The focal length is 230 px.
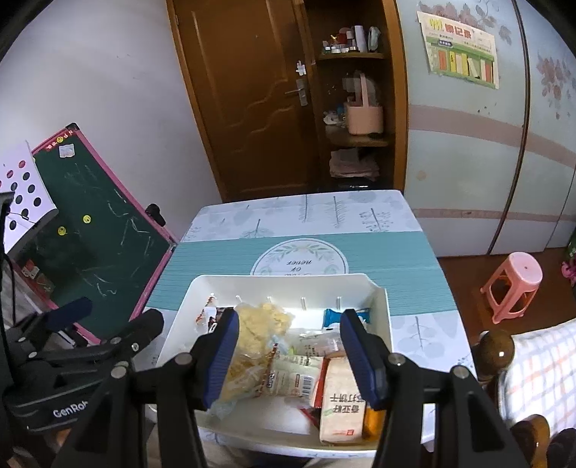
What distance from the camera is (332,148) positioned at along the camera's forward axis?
5.061 feet

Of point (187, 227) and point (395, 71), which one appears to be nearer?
point (395, 71)

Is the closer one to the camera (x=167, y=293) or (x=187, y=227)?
(x=167, y=293)

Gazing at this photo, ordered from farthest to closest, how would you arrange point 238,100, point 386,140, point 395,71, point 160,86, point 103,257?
point 238,100 > point 160,86 > point 386,140 > point 395,71 > point 103,257

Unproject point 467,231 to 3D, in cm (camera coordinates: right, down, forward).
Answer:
(107.2, -3.9, 108.2)

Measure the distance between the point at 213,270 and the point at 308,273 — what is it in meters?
0.222

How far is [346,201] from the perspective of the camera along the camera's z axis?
656 millimetres

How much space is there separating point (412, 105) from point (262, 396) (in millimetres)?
1074

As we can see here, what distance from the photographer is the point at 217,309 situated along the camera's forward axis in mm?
365

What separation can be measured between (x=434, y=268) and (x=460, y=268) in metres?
1.074

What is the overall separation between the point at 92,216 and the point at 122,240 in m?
0.145

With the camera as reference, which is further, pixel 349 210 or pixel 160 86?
pixel 160 86

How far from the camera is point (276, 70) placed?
125.5cm

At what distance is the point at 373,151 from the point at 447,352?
4.244 ft

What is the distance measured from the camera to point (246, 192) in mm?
1901

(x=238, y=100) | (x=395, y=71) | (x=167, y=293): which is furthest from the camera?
(x=238, y=100)

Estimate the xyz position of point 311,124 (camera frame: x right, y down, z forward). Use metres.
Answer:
(0.159, -0.759, 1.479)

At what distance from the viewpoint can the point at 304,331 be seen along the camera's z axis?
0.361 meters

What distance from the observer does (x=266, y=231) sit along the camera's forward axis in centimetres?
60.3

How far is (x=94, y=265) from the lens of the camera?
0.540 metres

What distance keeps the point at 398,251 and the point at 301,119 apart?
51.47 inches

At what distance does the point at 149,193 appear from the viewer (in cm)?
109.8

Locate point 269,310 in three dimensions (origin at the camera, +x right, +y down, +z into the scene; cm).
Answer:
(-3.1, 12.7, 37.2)
